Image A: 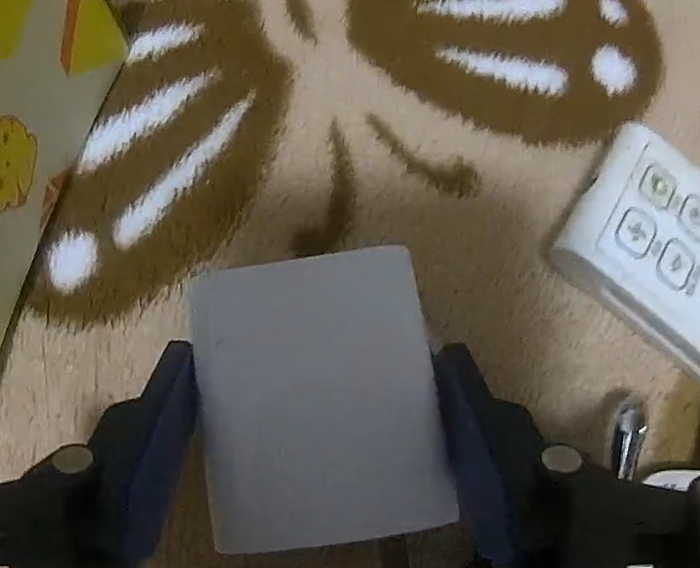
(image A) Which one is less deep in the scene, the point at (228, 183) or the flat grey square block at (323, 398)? the flat grey square block at (323, 398)
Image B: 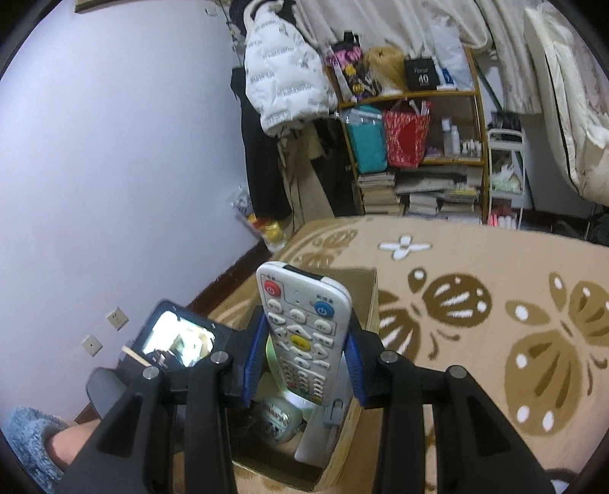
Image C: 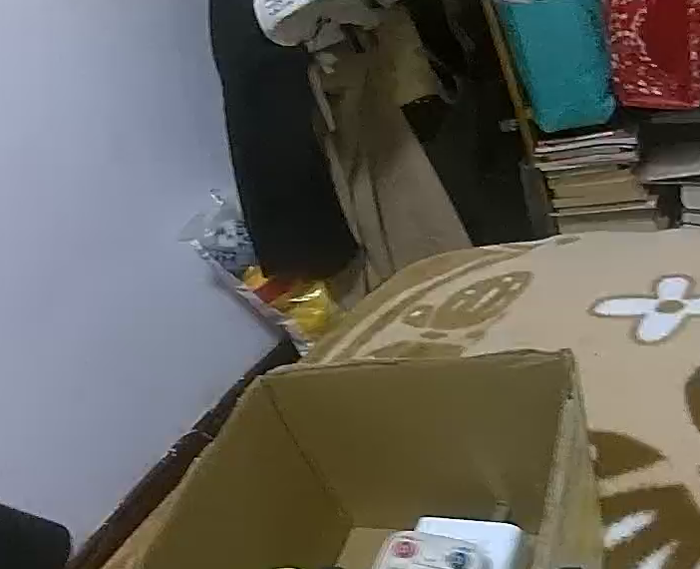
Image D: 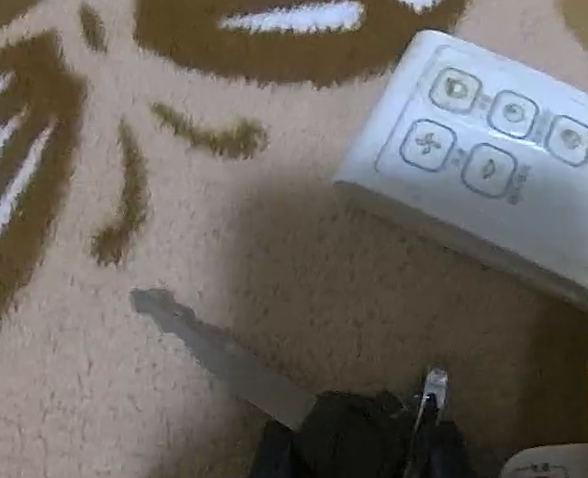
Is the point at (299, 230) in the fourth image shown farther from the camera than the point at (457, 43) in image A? nope
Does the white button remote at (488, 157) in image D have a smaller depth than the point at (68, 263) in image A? yep
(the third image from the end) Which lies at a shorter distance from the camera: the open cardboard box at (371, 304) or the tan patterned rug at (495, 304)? the open cardboard box
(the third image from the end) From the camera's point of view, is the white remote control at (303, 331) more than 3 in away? yep
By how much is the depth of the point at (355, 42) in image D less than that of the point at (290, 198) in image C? 38.8 in
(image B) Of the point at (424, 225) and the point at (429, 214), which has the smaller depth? the point at (424, 225)
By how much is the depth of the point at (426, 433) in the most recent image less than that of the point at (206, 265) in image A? 1.6 in
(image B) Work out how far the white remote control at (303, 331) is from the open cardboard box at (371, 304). roughly 5.5 in
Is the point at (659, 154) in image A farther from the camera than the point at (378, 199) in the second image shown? nope
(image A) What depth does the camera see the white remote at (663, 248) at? roughly 5.0 in
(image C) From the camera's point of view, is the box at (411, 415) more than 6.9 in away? yep
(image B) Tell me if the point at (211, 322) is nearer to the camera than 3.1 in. nope
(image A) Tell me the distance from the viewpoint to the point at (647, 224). roughly 5.1 in
